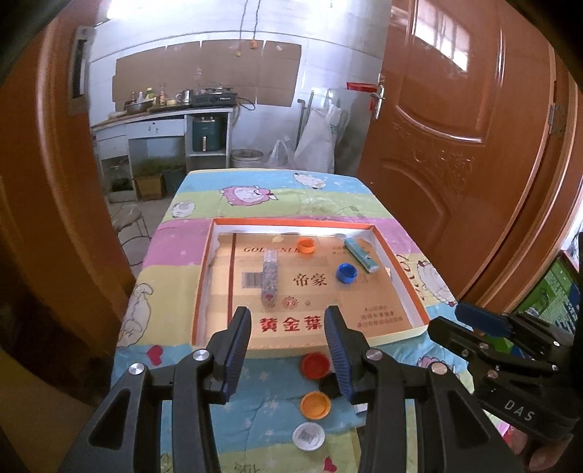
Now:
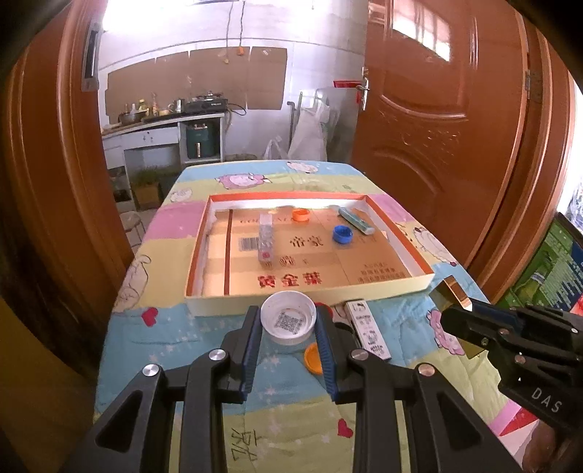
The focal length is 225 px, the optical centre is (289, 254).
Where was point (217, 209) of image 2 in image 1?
[220, 232]
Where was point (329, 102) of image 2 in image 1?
[341, 103]
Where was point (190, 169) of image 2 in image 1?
[193, 175]
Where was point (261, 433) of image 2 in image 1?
[260, 466]
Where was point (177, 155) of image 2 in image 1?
[182, 147]
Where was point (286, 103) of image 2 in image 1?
[297, 100]
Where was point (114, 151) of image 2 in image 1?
[119, 140]
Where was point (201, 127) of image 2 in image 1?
[208, 120]
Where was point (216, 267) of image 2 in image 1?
[219, 305]
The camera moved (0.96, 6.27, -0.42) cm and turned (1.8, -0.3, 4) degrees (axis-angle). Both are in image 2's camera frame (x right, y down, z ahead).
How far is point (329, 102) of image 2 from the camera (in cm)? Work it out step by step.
Match in image 1: (341, 103)
Lens distortion: too large to triangulate
Estimated depth ≈ 178.5 cm
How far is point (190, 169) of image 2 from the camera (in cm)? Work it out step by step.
Match in image 1: (193, 175)
Lens distortion: too large to triangulate
Estimated depth ≈ 58.5 cm
